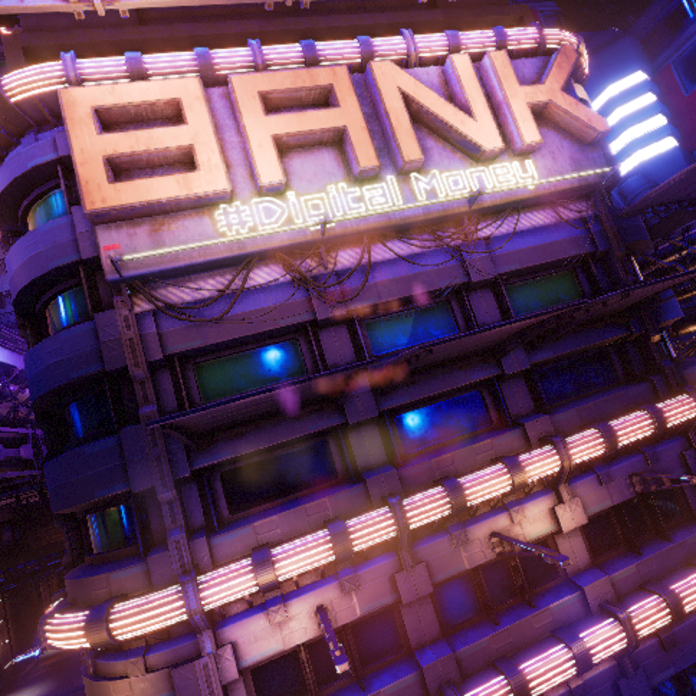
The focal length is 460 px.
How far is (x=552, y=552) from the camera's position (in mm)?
9883

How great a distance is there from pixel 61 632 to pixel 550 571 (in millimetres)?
12721

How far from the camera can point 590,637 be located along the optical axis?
38.7ft

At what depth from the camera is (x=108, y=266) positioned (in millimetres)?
11230

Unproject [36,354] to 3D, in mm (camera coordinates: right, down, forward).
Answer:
(-8184, 150, 12440)

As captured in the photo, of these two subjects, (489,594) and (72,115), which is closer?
(72,115)

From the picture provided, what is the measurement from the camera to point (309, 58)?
13.9 meters

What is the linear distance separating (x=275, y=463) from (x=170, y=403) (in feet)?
10.5

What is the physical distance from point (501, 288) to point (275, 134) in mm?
8176

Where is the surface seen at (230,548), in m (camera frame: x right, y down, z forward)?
(-2.83, 4.86, 11.40)

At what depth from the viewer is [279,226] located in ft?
40.2

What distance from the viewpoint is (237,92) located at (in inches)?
478

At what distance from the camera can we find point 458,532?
40.6 feet

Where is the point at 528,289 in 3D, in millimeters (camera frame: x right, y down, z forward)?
(6148, -1998, 15377)

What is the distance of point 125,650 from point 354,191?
42.3 feet

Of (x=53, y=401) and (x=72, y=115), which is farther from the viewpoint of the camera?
(x=53, y=401)

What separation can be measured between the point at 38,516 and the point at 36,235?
93.9 ft

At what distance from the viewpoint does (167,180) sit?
37.0 ft

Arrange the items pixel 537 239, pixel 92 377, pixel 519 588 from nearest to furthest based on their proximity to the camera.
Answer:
pixel 92 377, pixel 519 588, pixel 537 239

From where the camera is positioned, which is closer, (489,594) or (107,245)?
(107,245)

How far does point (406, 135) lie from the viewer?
12.9 metres

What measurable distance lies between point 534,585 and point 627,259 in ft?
37.0

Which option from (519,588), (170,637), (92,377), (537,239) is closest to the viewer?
(170,637)
